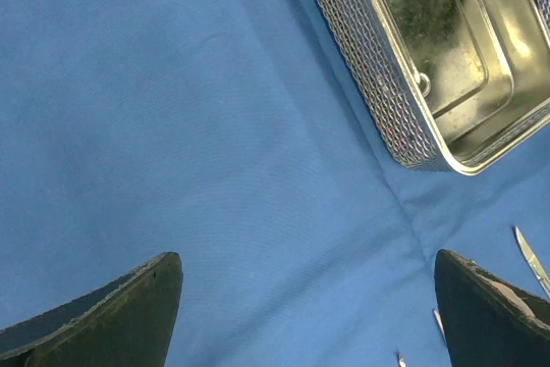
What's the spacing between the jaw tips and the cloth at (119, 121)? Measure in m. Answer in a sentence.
The gap from the gripper tips to the cloth at (119, 121) is around 0.183 m.

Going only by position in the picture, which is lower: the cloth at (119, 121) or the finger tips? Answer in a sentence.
In the picture, the finger tips appear lower than the cloth at (119, 121).

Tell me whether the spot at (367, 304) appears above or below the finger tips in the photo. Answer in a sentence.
The spot at (367, 304) appears below the finger tips in the photo.

